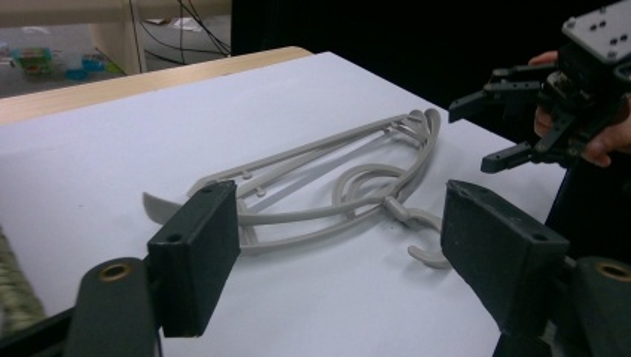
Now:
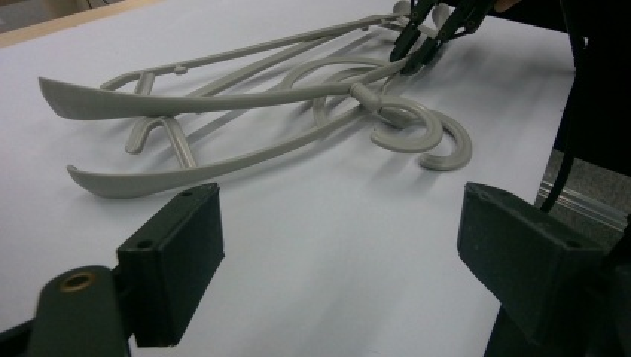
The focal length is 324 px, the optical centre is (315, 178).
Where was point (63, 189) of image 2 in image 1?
hidden
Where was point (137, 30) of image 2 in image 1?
[204, 103]
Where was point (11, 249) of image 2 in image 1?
hidden
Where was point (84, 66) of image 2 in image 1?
[163, 133]
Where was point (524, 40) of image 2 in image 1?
hidden
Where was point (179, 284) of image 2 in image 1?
on the gripper
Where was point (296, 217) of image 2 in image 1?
[329, 297]
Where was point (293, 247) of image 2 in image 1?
[326, 322]
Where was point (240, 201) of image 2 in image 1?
[287, 277]
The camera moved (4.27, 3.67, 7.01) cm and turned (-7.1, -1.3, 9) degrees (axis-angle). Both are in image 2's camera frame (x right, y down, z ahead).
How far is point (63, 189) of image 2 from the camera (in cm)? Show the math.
Same point in image 1: hidden, so can't triangulate
Depth by eye ~ 21.0 cm
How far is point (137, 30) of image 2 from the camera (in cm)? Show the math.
Same point in image 1: (204, 103)
Lens distortion: small
Without the rotation = (204, 103) rotated by (7.1, 1.3, -9) degrees = (195, 79)
Parallax in x = 195 - 137 = 58 px
Pixels from centre = 195 - 315 = -120 px
Depth = (focal length * move right - pixels from centre * move ahead) / parallax = (324 * 4.27 - (-120) * 7.01) / 58 = (1383.48 - (-841.2)) / 58 = 2224.68 / 58 = 38.4 cm
